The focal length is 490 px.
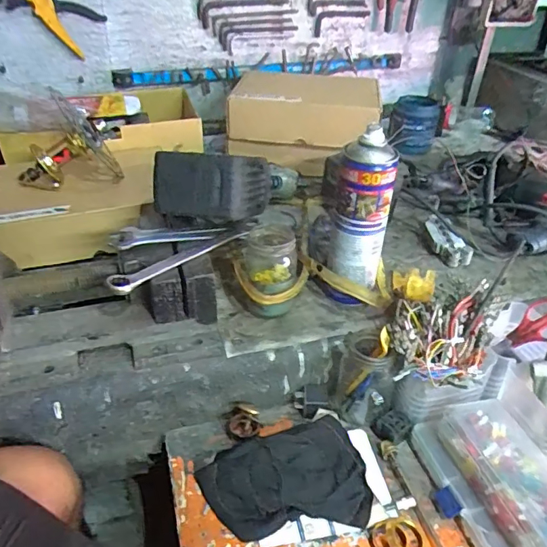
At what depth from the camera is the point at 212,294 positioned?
54.5 centimetres

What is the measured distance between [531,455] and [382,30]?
91.2cm

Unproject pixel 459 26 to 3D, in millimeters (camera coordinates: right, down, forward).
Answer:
(441, -585, 1156)

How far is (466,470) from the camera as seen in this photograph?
1.607 feet

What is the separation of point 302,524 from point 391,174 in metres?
0.370

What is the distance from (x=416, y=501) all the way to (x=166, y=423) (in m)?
0.282

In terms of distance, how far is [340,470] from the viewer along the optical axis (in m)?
0.505

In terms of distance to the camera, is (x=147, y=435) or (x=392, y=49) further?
(x=392, y=49)

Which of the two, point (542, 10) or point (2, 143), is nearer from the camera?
point (2, 143)

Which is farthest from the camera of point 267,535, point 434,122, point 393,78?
point 393,78

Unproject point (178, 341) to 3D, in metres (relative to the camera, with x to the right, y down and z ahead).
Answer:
(-0.107, 0.076, 0.548)

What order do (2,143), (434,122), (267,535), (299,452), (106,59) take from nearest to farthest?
(267,535) < (299,452) < (2,143) < (106,59) < (434,122)

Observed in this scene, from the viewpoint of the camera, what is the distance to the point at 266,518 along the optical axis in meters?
0.471

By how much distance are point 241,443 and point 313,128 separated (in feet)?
1.914

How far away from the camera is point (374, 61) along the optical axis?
110.1cm

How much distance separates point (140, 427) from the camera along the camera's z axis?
21.55 inches

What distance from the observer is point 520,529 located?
44.0cm

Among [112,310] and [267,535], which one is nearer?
[267,535]

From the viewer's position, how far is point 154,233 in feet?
1.826

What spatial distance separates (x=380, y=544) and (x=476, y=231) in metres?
0.514

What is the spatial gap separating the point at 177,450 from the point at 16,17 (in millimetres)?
789

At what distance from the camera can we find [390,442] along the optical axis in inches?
21.38

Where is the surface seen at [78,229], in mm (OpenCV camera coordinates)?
(-265, -60, 664)
